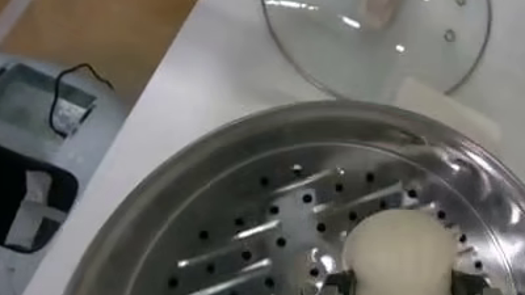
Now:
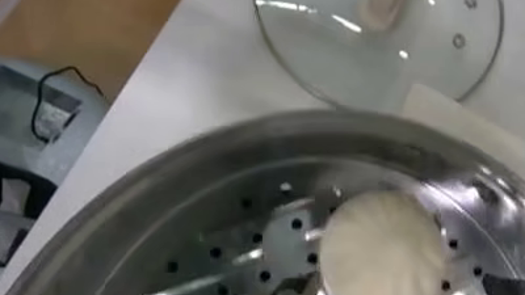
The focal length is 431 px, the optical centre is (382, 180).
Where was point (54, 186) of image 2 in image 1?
[74, 178]
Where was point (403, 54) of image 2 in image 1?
[400, 48]
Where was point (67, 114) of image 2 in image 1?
[83, 110]
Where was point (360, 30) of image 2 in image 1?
[358, 26]
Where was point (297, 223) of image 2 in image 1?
[308, 198]
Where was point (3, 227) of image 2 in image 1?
[29, 216]
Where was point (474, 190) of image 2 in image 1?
[459, 170]
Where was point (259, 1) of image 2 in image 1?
[266, 1]
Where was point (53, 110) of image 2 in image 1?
[68, 106]
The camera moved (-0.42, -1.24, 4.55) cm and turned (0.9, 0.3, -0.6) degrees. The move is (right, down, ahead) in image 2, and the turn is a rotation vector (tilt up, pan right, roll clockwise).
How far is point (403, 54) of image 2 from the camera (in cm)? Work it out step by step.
In image 1: (400, 48)
Lens distortion: small
Corrected for the turn = (400, 48) rotated by (-0.9, -0.3, 0.6) degrees = (399, 56)
Disparity in x = 399 − 403 = -4 px, too small to triangulate
Depth by eye ≈ 47.7 cm
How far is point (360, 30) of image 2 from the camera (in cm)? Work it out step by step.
In image 1: (358, 26)
Lens distortion: small
Corrected for the turn = (358, 26) rotated by (-0.9, -0.3, 0.6) degrees = (357, 33)
Disparity in x = 357 − 360 = -3 px, too small to triangulate
Depth by eye ≈ 47.4 cm
